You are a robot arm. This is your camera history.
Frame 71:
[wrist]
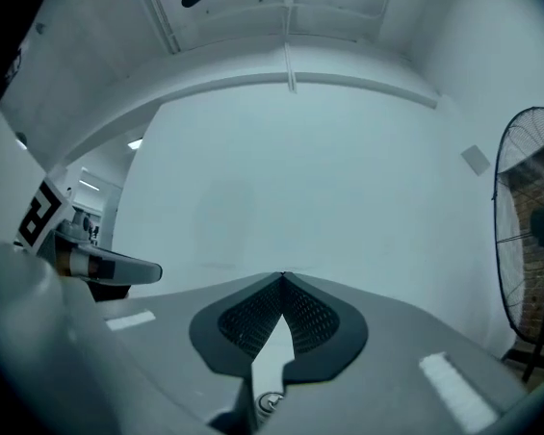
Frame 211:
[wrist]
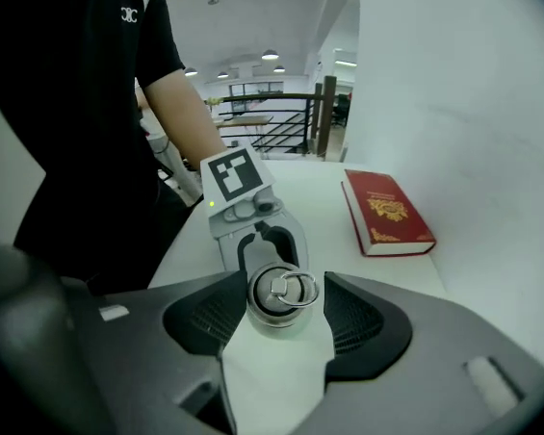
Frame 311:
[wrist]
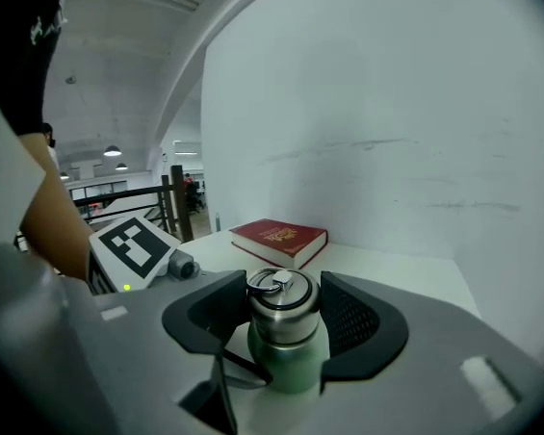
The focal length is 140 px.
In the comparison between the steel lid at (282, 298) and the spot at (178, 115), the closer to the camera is the steel lid at (282, 298).
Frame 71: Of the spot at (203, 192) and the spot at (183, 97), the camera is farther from the spot at (183, 97).
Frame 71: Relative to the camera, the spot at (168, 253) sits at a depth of 0.556 meters.
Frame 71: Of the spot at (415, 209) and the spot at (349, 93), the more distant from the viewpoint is the spot at (349, 93).
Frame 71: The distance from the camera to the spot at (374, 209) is 0.499 meters.
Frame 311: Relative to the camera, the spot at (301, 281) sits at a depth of 0.093 meters.
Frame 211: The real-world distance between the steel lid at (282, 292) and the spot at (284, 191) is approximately 0.348 meters.
